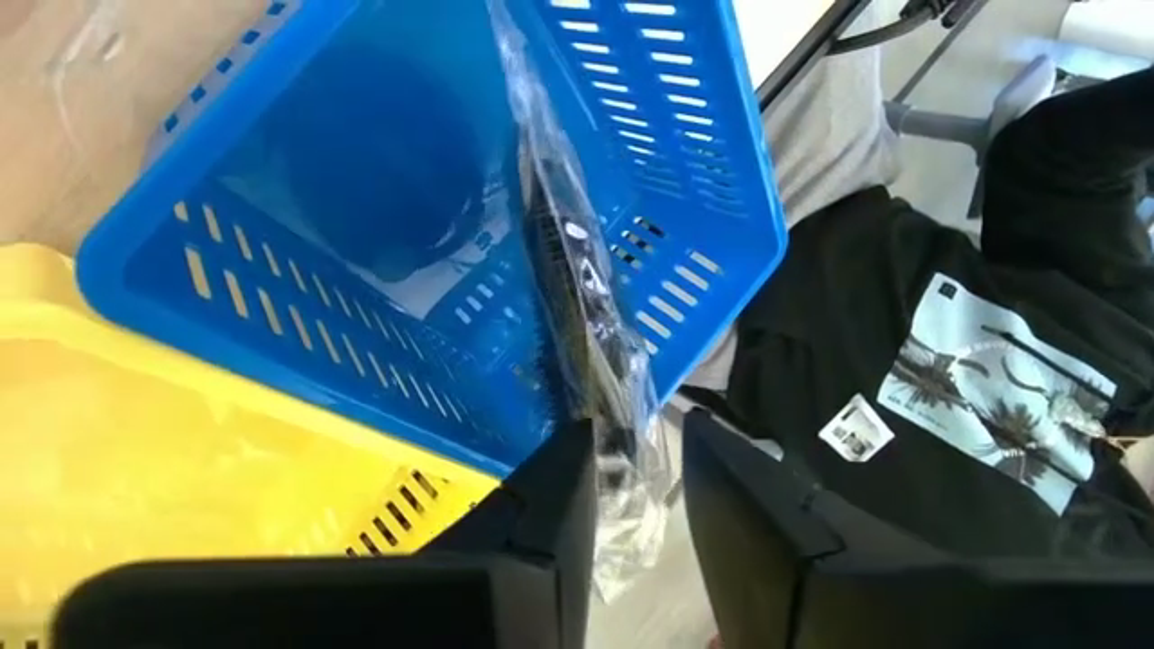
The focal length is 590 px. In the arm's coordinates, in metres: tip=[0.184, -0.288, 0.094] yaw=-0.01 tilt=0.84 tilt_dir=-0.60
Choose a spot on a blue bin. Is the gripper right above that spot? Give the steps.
Blue bin: at (302, 251)
Where the gripper would land: (384, 223)
Gap right in the picture ~ -0.024 m
Gap up in the picture ~ 0.008 m (measured in the arm's xy plane; from this camera angle, the point appears below the landing spot)
Picture right, in the arm's axes = (cos(yaw), sin(yaw)) = (cos(-0.01), sin(-0.01)) = (1.000, -0.010)
Picture up, in the arm's axes = (-sin(yaw), cos(yaw)) = (0.010, 1.000)
Move = gap right * picture right + gap up * picture up = -0.024 * (1.000, -0.010) + 0.008 * (0.010, 1.000) = (-0.024, 0.008) m
Goal = tip + move = (0.184, -0.288) + (-0.024, 0.008) = (0.160, -0.280) m
Distance to move = sqrt((-0.024)**2 + 0.008**2) = 0.025 m
Lined up (within 0.02 m)? 0.025 >= 0.02, so no
